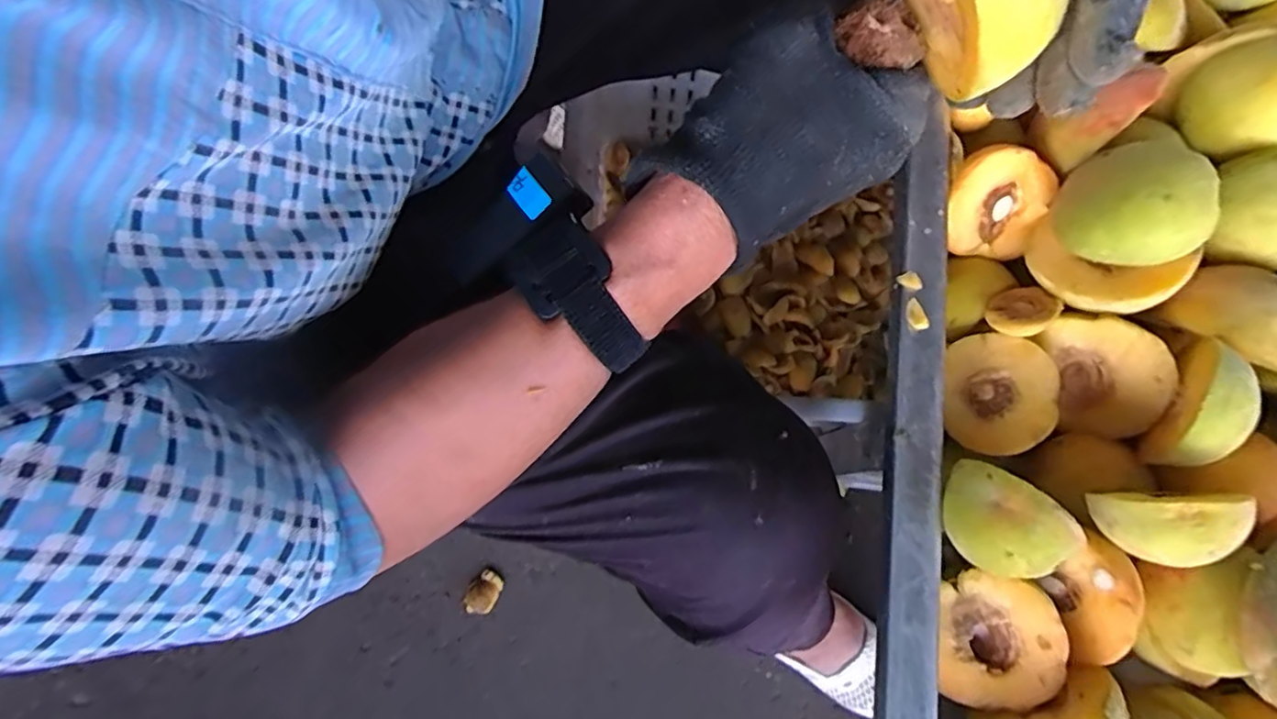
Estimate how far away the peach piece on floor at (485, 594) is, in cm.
70.2
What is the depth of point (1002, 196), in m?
0.317
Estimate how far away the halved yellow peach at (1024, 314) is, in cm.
31.3
